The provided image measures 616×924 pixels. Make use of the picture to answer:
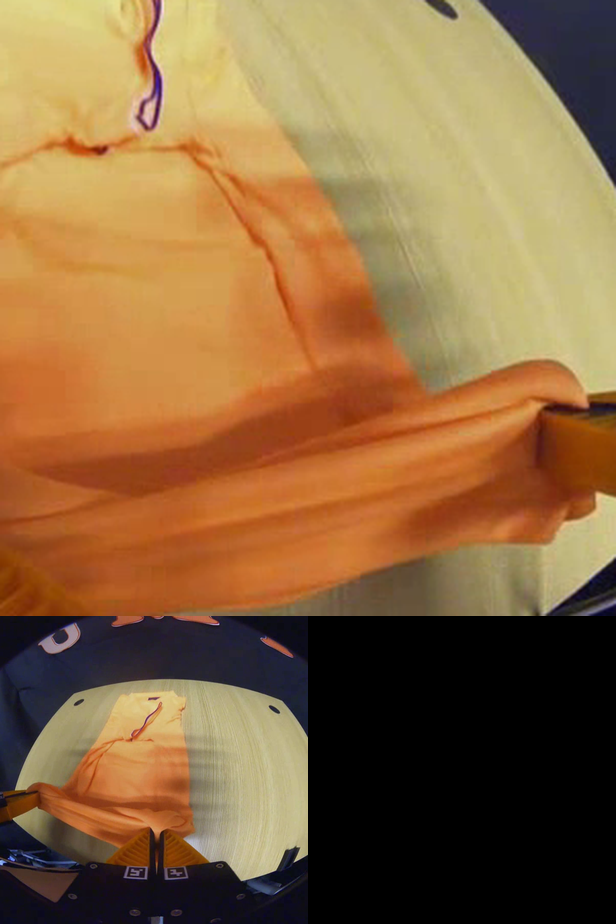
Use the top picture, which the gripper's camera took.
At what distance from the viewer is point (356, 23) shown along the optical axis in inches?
22.04

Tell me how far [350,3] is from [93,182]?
1.331 ft

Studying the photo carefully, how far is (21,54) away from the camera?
1.058 ft

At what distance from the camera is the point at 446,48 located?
63.9cm

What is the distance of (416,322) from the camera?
0.402 metres

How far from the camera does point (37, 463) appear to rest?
23.6 cm

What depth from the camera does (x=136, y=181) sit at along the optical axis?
32.3 cm

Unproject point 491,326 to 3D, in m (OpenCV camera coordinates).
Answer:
(0.132, 0.015, 0.444)

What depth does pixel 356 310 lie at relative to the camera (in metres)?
0.366

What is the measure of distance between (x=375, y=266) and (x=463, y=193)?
5.82 inches

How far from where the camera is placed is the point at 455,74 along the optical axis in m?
0.613

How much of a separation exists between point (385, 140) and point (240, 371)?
0.257 metres

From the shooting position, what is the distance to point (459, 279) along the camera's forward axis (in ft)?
1.462

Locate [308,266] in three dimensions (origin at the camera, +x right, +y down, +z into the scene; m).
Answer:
(0.000, -0.024, 0.357)

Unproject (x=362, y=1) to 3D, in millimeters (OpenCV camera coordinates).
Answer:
(90, -324, 595)

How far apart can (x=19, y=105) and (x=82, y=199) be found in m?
0.071

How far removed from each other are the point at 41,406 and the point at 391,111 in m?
0.382
